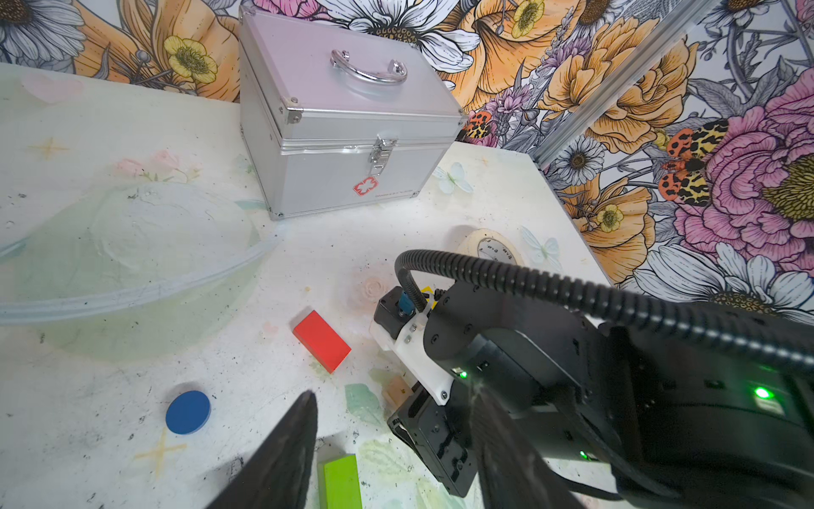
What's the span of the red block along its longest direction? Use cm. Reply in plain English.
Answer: Best guess, 5.9 centimetres.
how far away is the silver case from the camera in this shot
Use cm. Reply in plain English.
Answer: Roughly 29.7 centimetres from the viewpoint.
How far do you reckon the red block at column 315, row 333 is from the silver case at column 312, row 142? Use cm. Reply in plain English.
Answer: I get 19.0 centimetres.
